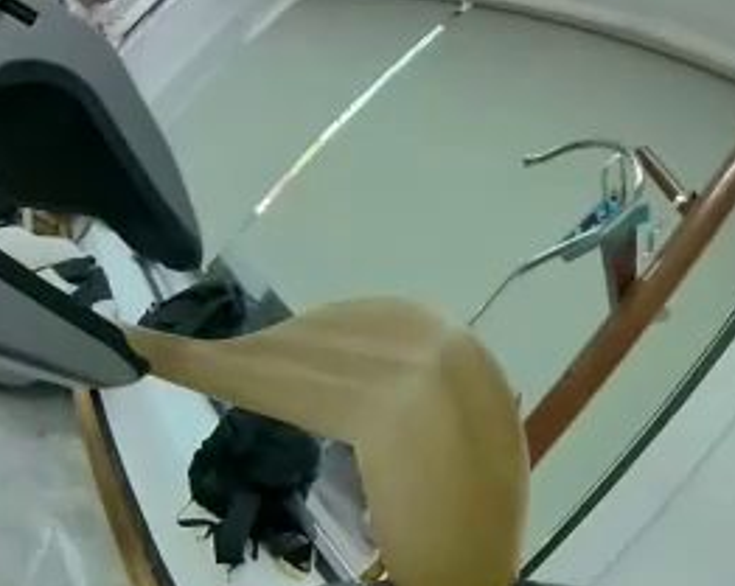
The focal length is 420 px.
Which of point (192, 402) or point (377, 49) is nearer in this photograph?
point (192, 402)

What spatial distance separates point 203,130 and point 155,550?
257.8cm

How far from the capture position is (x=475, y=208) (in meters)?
1.413

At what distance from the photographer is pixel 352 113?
203.5 cm

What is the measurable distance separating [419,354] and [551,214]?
1293mm

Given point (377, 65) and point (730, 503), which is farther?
point (377, 65)

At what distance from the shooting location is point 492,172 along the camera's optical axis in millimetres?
1447

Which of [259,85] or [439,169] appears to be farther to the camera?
[259,85]

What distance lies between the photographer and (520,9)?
70.47 inches

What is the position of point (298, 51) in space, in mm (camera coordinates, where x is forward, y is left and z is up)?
(2684, 470, 1556)

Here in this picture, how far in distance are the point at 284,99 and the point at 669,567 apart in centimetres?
269.8

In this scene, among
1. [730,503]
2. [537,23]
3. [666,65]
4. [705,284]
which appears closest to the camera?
[730,503]

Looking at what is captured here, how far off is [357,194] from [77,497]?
155.4cm

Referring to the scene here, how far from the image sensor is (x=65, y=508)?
1227mm

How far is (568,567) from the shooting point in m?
0.635

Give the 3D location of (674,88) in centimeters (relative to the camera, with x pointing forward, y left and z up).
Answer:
(122.7, -102.6, 77.8)

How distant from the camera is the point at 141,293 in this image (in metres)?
2.341

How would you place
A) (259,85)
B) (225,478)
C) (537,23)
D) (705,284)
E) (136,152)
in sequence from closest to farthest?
1. (136,152)
2. (705,284)
3. (225,478)
4. (537,23)
5. (259,85)

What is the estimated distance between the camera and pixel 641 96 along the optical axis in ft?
4.201

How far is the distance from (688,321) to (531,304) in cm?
43.8

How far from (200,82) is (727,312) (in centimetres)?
376.8

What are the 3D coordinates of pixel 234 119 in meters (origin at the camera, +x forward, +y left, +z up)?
(2.678, 0.846, 1.102)

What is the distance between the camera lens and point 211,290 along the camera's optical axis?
6.263 ft
